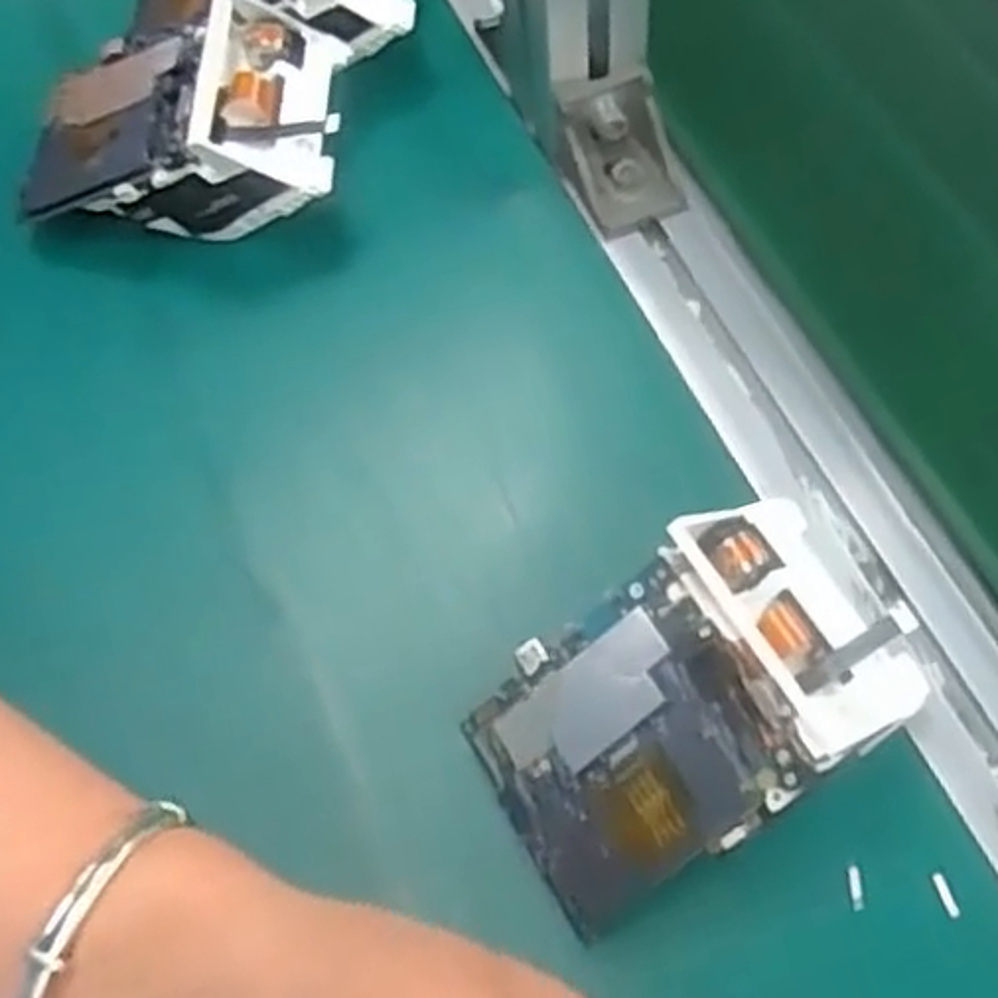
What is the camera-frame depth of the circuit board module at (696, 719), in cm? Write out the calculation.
Edge pixels: (540, 872), (894, 615)
Actual span across the view ≈ 12.2 cm
Span in pixels = √((894 - 540)² + (872 - 615)²) = 437 px
Focal length ≈ 1260 px
Distance from the camera = focal length · actual span / span in pixels = 1260 · 12.2 / 437 = 35.2 cm
